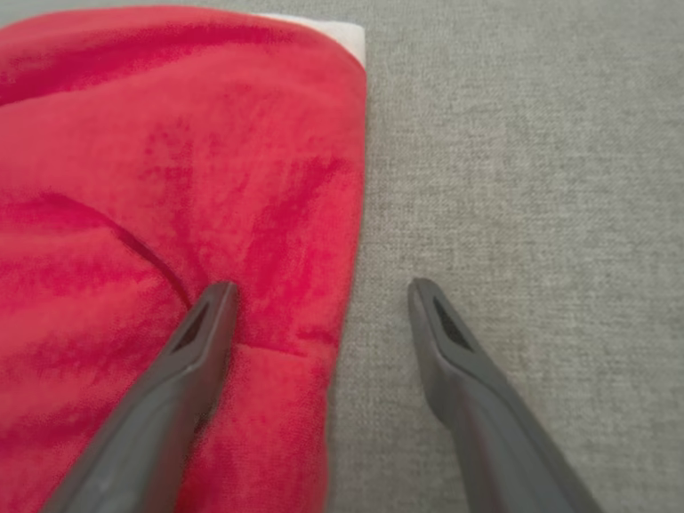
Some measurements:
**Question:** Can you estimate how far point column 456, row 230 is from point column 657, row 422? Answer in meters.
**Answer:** Around 0.061m.

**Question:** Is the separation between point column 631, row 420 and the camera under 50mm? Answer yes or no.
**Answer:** No.

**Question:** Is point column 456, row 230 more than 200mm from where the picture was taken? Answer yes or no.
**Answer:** No.

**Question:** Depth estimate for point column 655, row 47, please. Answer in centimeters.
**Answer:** Around 13.9cm.

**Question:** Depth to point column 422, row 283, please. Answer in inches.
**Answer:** Around 4.0in.

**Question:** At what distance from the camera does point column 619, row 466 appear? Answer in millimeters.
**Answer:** Around 83mm.

